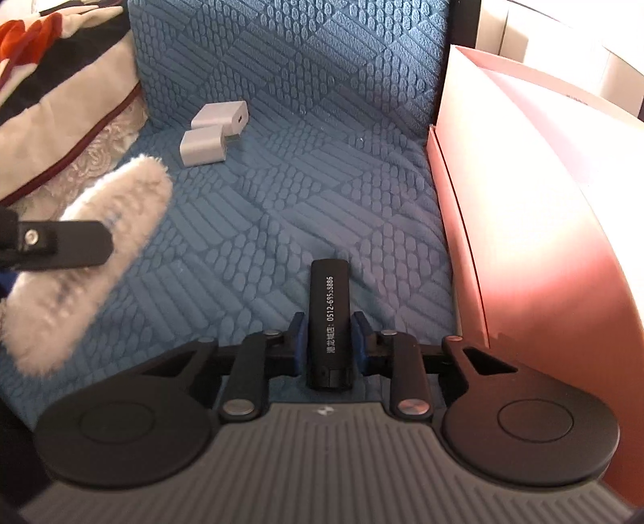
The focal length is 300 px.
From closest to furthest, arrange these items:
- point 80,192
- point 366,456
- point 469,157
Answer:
point 366,456 → point 469,157 → point 80,192

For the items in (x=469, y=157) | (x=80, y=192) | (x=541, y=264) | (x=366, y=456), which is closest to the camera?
(x=366, y=456)

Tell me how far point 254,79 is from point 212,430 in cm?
33.7

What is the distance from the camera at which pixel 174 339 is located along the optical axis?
16.5cm

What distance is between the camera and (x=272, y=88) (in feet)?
0.977

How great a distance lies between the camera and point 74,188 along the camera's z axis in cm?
23.2

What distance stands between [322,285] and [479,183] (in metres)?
0.112

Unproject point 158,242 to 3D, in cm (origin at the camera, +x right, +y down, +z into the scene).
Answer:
(-13.7, -0.5, 21.4)

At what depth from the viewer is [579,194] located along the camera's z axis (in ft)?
0.237

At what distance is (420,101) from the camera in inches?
10.40

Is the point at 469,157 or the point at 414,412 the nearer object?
the point at 414,412

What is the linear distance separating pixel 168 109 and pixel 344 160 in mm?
242

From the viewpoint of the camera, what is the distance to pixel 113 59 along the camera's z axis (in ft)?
0.754

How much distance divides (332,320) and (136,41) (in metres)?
0.379

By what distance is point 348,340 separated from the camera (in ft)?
0.444

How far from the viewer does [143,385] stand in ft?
0.184

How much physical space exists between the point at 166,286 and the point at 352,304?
0.431ft

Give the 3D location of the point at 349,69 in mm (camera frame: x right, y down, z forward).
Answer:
(23, -184, 265)

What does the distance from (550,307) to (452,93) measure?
190 mm

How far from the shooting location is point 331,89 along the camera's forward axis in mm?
289

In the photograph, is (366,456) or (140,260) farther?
(140,260)

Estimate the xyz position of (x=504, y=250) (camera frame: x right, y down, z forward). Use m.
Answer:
(0.087, 0.000, 0.128)

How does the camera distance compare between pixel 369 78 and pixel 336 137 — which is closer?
pixel 369 78
